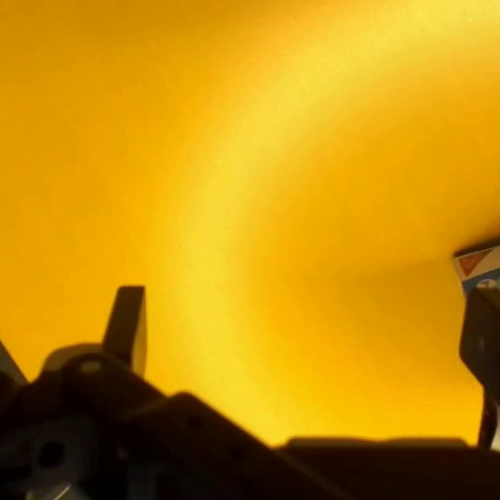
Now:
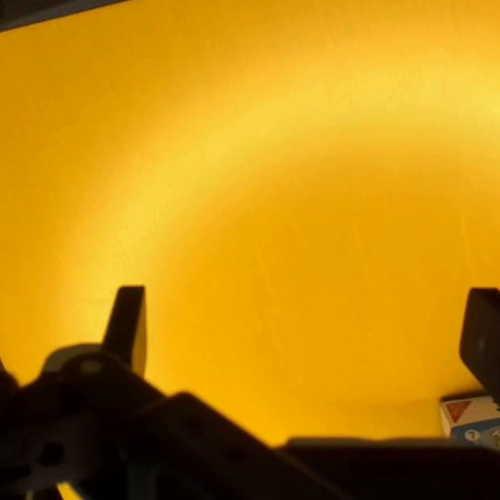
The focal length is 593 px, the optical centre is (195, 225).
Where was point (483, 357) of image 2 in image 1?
on the gripper
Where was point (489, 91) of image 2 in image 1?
out of view
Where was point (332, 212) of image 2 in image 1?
[242, 18]
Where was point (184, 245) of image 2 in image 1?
[92, 100]
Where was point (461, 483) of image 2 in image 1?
on the gripper
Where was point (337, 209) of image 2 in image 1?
[248, 13]
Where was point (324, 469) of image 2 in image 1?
on the gripper
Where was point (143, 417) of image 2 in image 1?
on the gripper
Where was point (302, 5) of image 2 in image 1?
out of view
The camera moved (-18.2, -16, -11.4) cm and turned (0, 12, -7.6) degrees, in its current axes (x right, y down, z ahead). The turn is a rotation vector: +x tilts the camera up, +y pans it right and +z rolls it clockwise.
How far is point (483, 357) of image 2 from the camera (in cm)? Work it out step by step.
Same point in image 1: it moves with the camera, so can't triangulate
Depth ≈ 15.0 cm
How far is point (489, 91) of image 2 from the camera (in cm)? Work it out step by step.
Same point in image 1: out of view, so can't triangulate
Depth ≈ 54.4 cm
